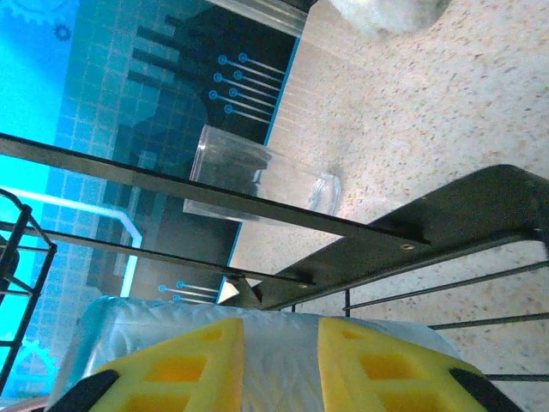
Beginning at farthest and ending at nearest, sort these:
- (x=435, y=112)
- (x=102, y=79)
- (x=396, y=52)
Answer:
(x=102, y=79), (x=396, y=52), (x=435, y=112)

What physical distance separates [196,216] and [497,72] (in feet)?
2.20

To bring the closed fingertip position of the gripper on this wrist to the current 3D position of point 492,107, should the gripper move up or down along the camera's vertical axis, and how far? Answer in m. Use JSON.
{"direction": "up", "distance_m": 0.090}

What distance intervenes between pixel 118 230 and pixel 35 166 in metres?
0.20

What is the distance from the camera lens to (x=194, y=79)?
0.69m

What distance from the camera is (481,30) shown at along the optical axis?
0.20 m

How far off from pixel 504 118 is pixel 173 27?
26.08 inches

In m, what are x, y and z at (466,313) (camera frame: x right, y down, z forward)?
(0.095, 0.052, 0.166)

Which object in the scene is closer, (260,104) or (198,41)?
(198,41)

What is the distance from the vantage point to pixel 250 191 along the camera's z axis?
31.1cm

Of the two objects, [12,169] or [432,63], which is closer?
[432,63]

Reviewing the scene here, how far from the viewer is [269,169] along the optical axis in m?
0.31

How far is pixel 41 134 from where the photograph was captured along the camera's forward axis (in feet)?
2.16

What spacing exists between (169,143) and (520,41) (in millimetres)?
650

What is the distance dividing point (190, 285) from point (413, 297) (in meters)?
0.69

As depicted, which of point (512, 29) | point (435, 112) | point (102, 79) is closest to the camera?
point (512, 29)

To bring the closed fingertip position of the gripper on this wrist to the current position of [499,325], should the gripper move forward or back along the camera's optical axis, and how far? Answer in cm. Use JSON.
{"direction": "forward", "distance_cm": 5.6}

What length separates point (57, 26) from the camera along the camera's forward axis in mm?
618

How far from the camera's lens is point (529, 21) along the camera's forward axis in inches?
6.84

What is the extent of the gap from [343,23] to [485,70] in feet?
0.98

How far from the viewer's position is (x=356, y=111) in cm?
33.9

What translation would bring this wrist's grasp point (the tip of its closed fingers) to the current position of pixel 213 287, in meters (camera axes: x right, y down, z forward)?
(-0.156, 0.158, 0.739)

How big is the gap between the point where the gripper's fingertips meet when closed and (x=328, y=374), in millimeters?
19

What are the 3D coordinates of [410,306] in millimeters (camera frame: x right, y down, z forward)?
(82, 59, 203)

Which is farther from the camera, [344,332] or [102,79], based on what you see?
[102,79]

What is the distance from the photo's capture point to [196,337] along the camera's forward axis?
77 millimetres

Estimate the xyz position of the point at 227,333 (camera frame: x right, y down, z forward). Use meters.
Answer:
(-0.011, 0.029, 0.079)
